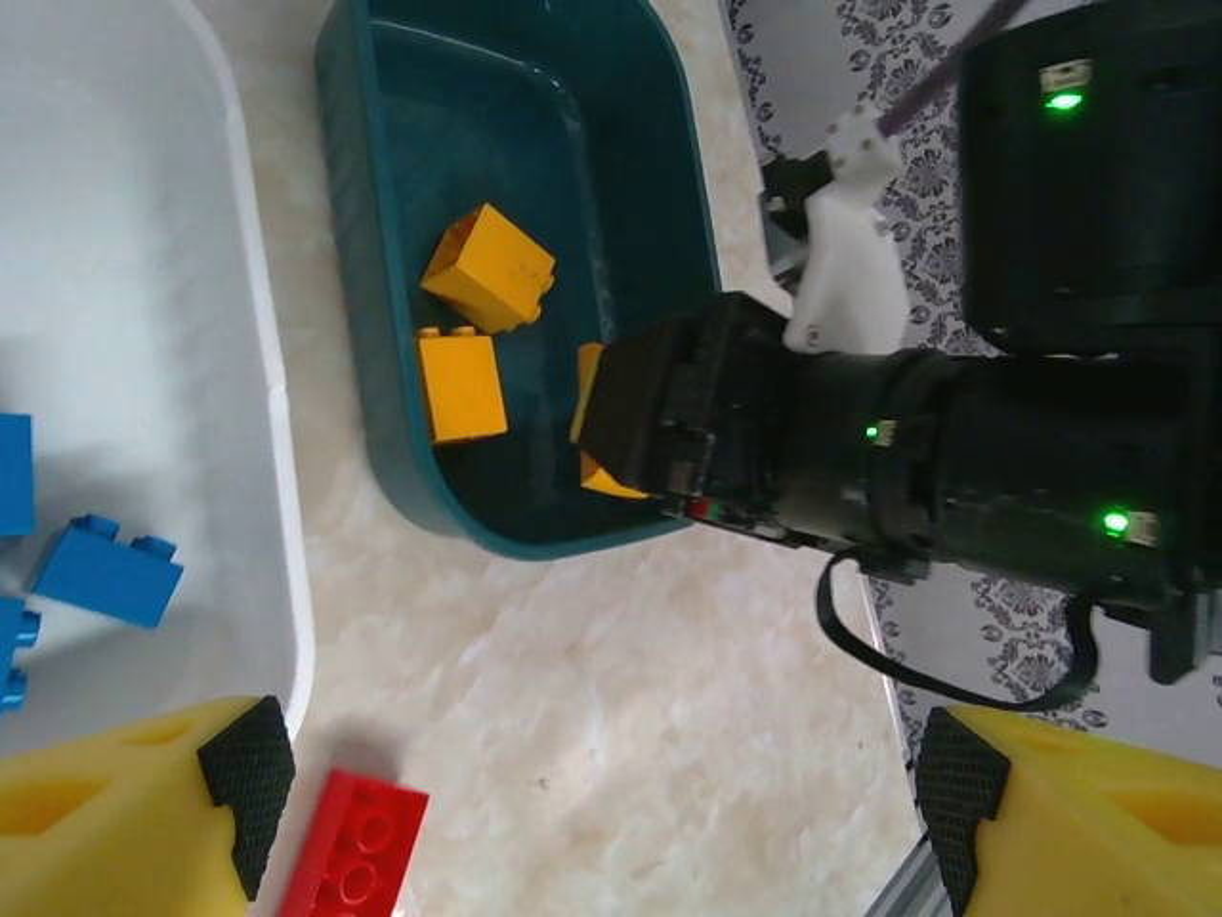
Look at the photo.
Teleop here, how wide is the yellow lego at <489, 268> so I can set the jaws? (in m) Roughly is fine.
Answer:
Just about 0.05 meters.
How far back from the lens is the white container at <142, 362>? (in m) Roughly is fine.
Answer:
0.24 meters, roughly.
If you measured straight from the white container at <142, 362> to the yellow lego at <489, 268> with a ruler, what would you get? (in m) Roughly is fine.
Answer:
Roughly 0.13 meters.
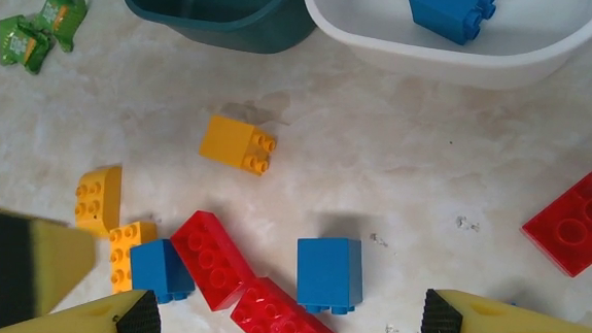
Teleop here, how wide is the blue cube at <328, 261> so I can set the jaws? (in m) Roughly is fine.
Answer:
Just about 0.04 meters.
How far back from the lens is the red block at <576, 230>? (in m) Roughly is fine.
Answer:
0.20 meters, roughly.
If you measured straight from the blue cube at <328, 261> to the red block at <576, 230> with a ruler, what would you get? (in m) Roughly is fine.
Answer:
Roughly 0.13 meters.
